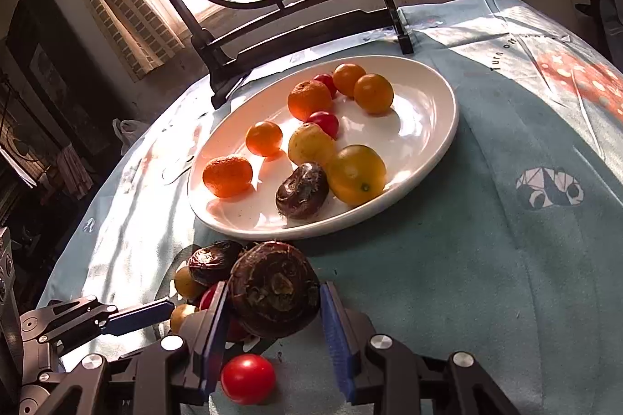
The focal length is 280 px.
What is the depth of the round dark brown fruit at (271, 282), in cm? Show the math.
Actual span ≈ 4.2 cm
Edge pixels: (259, 243), (289, 335)
Span in pixels = √((289 - 259)² + (335 - 243)²) = 97 px
Distance from the camera = focal length · actual span / span in pixels = 280 · 4.2 / 97 = 12.1 cm
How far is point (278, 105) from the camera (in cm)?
32.9
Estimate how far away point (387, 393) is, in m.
0.055
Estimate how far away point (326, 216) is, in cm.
18.7
